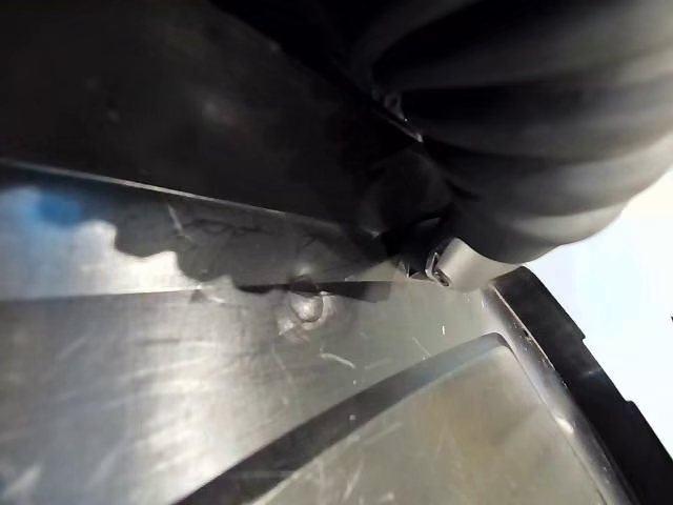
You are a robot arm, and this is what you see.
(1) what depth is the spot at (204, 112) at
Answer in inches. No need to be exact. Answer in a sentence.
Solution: The spot at (204, 112) sits 3 in from the camera.
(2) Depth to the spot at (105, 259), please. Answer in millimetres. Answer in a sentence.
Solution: The distance from the camera to the spot at (105, 259) is 72 mm.
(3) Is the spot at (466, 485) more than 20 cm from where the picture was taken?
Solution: no
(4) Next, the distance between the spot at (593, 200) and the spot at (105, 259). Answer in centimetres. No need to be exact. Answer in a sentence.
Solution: distance from the spot at (593, 200) to the spot at (105, 259) is roughly 10 cm
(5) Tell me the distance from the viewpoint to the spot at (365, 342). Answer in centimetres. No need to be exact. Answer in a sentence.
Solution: The spot at (365, 342) appears at a camera distance of 11 cm.
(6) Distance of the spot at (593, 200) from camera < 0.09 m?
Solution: yes
